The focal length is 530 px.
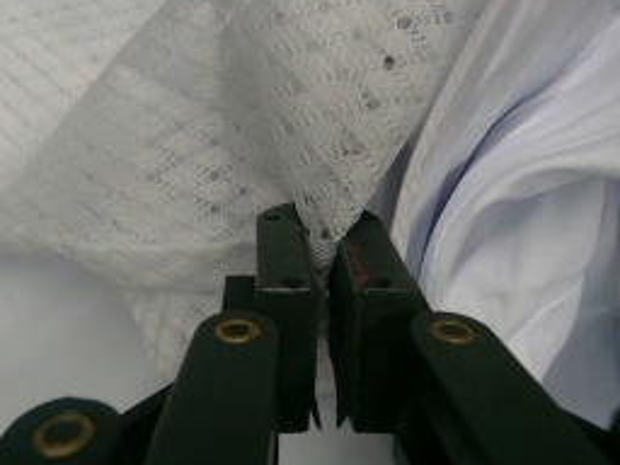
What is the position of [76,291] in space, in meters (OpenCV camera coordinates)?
(-0.066, 0.017, 0.144)

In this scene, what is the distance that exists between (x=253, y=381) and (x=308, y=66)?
54 millimetres

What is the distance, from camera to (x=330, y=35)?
0.291 feet

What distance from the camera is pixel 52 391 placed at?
13.5 cm

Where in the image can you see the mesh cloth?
(112, 88)

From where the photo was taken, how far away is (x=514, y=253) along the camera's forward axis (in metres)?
0.146

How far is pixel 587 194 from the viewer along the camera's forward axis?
0.153 m

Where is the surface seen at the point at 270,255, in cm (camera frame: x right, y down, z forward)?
(-0.7, 0.4, 8.4)

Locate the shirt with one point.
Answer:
(596,175)

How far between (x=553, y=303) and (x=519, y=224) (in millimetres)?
24

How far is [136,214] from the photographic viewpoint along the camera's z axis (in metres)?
0.113

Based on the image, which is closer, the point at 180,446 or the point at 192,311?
the point at 180,446

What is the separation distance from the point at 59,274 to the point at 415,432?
0.113 metres

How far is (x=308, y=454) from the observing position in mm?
141

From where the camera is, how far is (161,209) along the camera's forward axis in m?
0.111

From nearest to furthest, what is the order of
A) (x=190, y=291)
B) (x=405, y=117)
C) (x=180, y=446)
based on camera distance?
(x=180, y=446), (x=405, y=117), (x=190, y=291)

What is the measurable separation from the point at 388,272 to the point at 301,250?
0.049ft

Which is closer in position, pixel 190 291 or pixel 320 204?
pixel 320 204

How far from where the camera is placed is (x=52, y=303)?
0.142 metres
